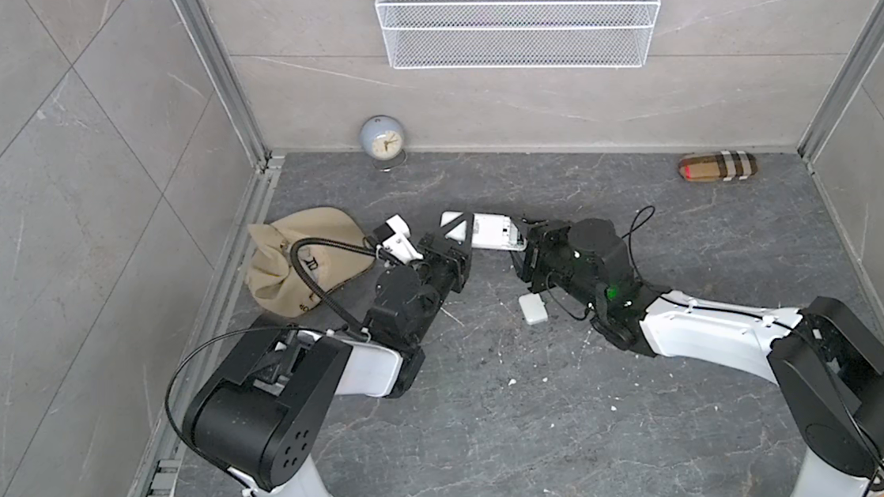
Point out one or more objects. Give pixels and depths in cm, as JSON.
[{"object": "plaid striped slipper", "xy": [729, 166], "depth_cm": 116.2}, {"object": "small round grey clock", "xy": [382, 136], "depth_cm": 115.9}]
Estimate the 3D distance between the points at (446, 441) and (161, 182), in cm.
61.0
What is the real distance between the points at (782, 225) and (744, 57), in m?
0.331
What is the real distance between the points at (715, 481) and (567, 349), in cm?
28.2
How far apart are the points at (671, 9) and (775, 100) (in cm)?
33.3
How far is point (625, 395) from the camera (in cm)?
90.2
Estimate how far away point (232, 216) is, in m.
1.181
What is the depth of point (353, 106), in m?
1.176
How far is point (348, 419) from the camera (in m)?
0.873
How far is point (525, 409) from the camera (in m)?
0.886
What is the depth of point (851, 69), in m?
1.087
